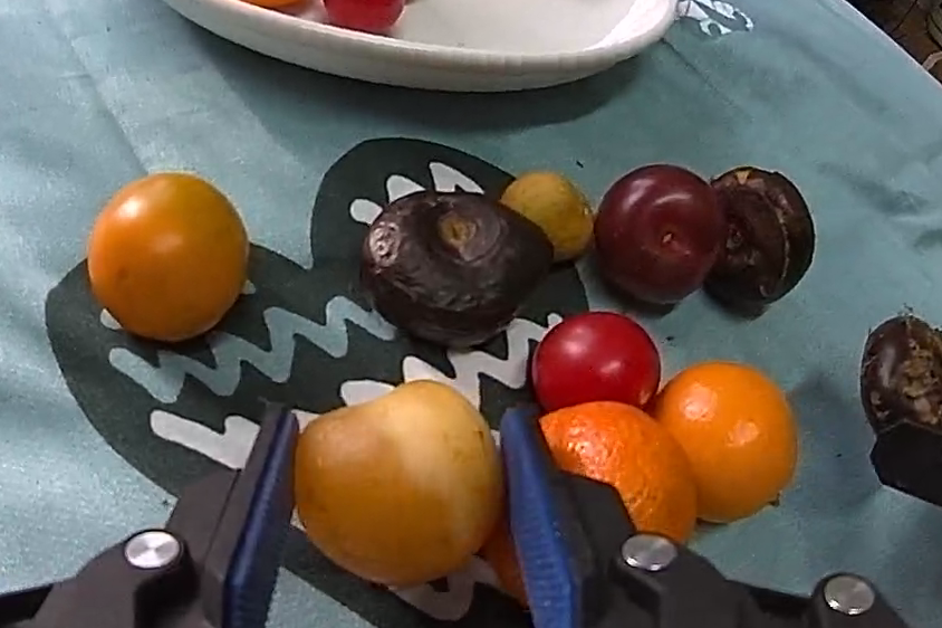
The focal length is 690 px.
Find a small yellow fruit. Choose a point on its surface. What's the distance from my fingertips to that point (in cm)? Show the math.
Where the fingertips would meet: at (396, 425), depth ≈ 13.1 cm
Small yellow fruit: at (549, 215), depth ≈ 18.5 cm
Ahead = object depth − fingertip depth = 18.5 − 13.1 = 5.4 cm
Right of the fingertips ≈ 4.2 cm
Down from the fingertips ≈ -4.3 cm
Straight-line distance = √(ahead² + right² + down²) = √(5.4² + 4.2² + (-4.3)²) = 8.1 cm
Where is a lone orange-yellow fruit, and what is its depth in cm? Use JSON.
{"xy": [167, 256], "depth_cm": 14.3}
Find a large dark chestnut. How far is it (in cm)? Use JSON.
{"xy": [454, 267], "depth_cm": 16.4}
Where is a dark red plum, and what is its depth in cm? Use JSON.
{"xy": [661, 234], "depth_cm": 17.6}
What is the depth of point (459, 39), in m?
0.256
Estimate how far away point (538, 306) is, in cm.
18.9
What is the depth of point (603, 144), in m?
0.239
